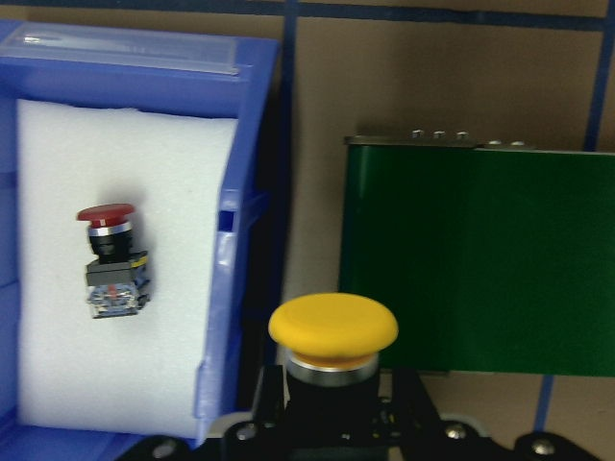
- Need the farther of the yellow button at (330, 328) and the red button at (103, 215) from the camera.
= red button
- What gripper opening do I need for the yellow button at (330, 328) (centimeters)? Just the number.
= 4.2
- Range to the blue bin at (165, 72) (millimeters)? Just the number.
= 282
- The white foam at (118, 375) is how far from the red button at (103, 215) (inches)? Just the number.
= 5.5
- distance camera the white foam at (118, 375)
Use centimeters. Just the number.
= 35.7
